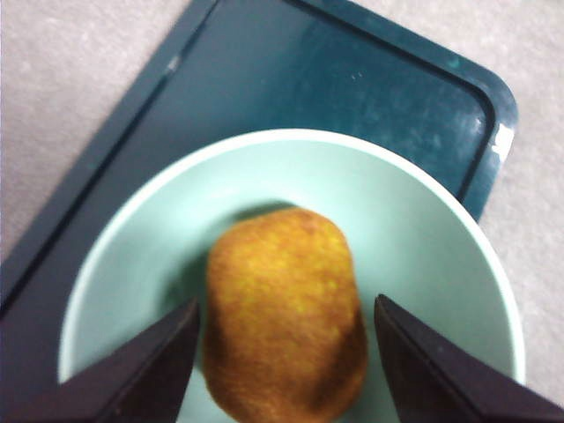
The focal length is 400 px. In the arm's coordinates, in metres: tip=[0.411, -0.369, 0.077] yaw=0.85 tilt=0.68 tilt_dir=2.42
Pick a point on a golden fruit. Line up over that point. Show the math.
Golden fruit: at (284, 312)
Going straight down, the gripper lands at: (291, 308)
Error right in the image ≈ -0.003 m
Error up in the image ≈ -0.001 m
Image right, in the arm's axes = (cos(yaw), sin(yaw)) = (cos(0.85), sin(0.85)) = (0.660, 0.751)
Image up, in the arm's axes = (-sin(yaw), cos(yaw)) = (-0.751, 0.660)
Move = error right * image right + error up * image up = -0.003 * (0.660, 0.751) + (-0.001) * (-0.751, 0.660) = (-0.001, -0.003) m
Target = tip + move = (0.411, -0.369) + (-0.001, -0.003) = (0.410, -0.372) m
Length of the move = sqrt((-0.001)^2 + (-0.003)^2) = 0.003 m
Lined up before moving (within 0.02 m)? 0.003 < 0.02, so yes
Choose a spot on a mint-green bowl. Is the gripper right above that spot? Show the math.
Mint-green bowl: at (422, 228)
Going straight down, the gripper lands at: (291, 308)
Error right in the image ≈ 0.043 m
Error up in the image ≈ 0.026 m
Image right, in the arm's axes = (cos(yaw), sin(yaw)) = (cos(0.85), sin(0.85)) = (0.660, 0.751)
Image up, in the arm's axes = (-sin(yaw), cos(yaw)) = (-0.751, 0.660)
Move = error right * image right + error up * image up = 0.043 * (0.660, 0.751) + 0.026 * (-0.751, 0.660) = (0.009, 0.049) m
Target = tip + move = (0.411, -0.369) + (0.009, 0.049) = (0.420, -0.320) m
Length of the move = sqrt(0.009^2 + 0.049^2) = 0.050 m
Lined up (within 0.02 m)? 0.050 >= 0.02, so no
